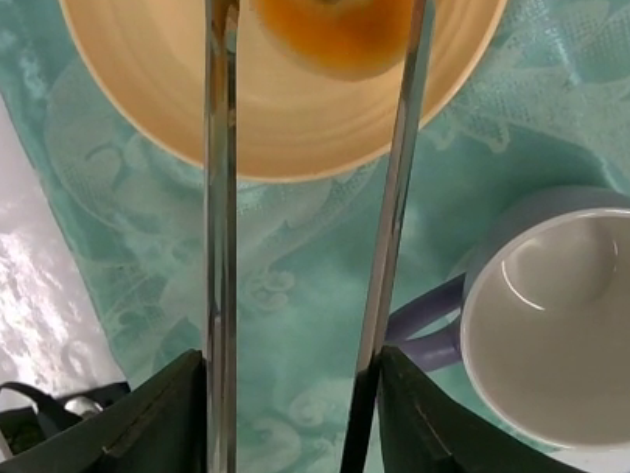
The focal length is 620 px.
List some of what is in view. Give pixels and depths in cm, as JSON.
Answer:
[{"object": "smooth mug", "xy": [602, 330], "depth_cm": 24.1}, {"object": "teal placemat", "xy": [560, 109], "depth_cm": 26.6}]

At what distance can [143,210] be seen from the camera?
319 mm

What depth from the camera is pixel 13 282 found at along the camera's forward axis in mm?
353

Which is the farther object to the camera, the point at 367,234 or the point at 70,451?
the point at 367,234

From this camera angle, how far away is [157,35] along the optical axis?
0.961ft

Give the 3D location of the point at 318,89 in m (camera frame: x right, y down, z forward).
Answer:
(0.001, -0.066, 0.285)

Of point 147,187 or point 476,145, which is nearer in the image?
point 476,145

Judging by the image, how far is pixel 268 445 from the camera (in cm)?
33.7

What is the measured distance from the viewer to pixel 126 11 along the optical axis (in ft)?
0.952

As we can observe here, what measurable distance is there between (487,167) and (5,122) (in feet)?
0.816

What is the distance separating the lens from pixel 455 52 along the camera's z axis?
0.256 m

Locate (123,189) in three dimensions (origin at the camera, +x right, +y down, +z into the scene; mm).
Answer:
(-98, -24, 318)

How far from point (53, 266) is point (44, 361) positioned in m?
0.062

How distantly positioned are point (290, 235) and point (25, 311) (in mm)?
172

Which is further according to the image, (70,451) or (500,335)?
(500,335)

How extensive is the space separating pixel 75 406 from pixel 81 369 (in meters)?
0.029

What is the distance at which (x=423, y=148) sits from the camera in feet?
0.924

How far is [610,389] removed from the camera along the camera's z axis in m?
0.211
